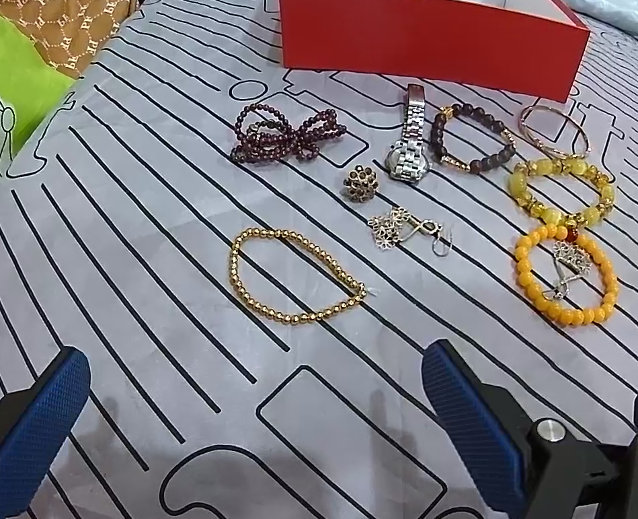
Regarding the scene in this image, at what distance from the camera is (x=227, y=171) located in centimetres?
21.8

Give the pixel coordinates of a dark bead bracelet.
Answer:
(473,138)

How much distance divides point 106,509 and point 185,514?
0.103 ft

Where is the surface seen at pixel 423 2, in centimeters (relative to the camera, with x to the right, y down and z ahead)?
(7.4, -16.0, 22.2)

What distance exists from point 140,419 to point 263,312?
0.226ft

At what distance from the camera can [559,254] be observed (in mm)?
196

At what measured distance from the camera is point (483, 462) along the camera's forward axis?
0.082 metres

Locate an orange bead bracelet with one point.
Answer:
[565,274]

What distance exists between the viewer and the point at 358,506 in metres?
0.131

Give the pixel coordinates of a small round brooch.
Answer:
(360, 182)

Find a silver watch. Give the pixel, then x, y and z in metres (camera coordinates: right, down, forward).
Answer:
(409, 141), at (0.053, -0.065, 0.224)

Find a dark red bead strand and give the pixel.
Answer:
[286, 136]

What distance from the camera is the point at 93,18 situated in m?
0.355

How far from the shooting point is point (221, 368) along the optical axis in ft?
0.525

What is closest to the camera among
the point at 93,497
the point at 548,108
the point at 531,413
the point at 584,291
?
the point at 93,497

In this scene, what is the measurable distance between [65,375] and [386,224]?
15.6 cm

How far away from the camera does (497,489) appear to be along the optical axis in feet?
0.239

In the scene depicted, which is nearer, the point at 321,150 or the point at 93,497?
the point at 93,497

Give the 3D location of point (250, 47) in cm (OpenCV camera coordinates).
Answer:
(-5.0, -16.7, 29.4)

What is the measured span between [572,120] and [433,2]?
5.44 inches

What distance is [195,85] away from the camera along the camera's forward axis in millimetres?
262

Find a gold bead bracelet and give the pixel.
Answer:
(292,274)

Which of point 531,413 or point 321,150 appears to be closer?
point 531,413
